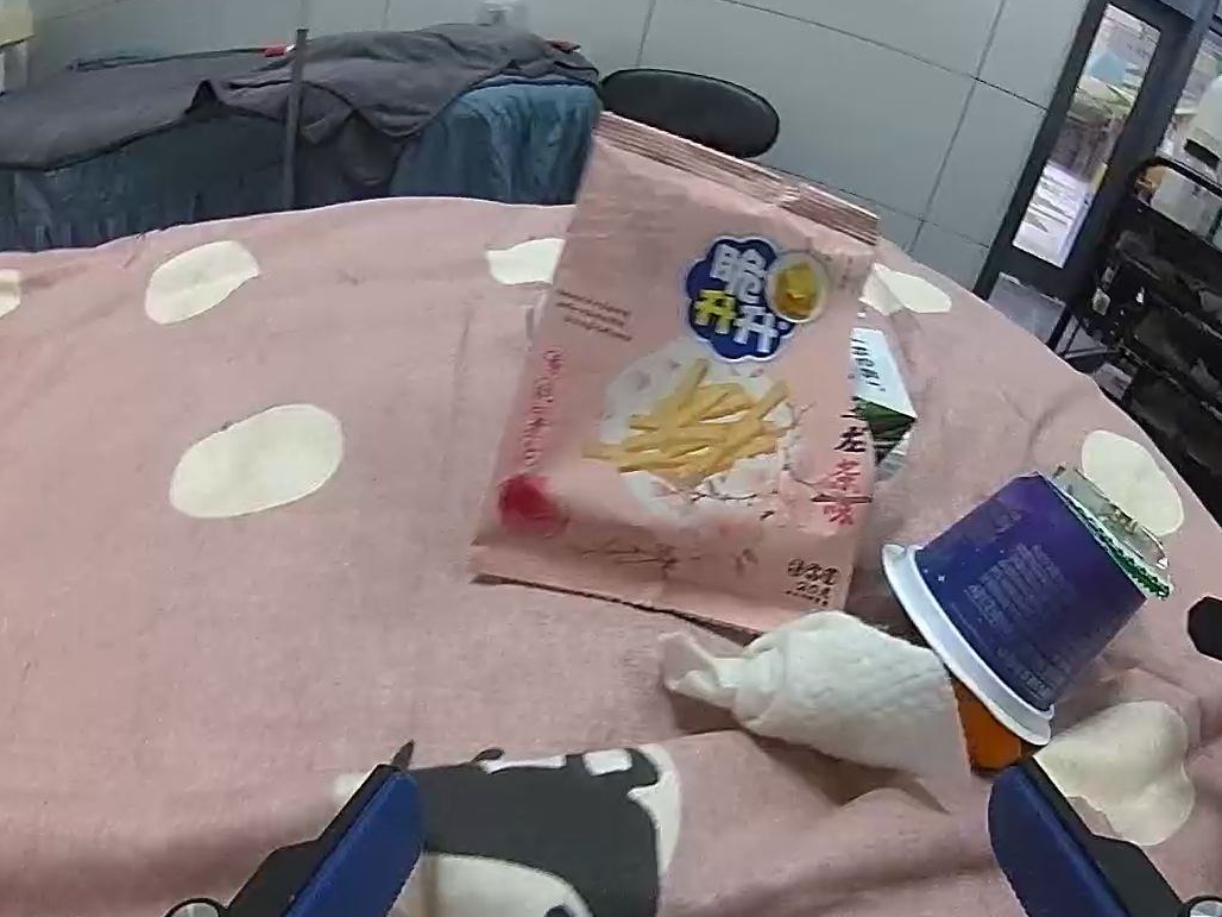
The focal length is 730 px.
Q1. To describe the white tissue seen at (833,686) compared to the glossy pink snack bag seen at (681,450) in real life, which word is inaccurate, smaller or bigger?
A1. bigger

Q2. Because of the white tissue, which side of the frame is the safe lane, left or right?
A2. left

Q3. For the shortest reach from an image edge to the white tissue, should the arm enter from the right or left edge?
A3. right

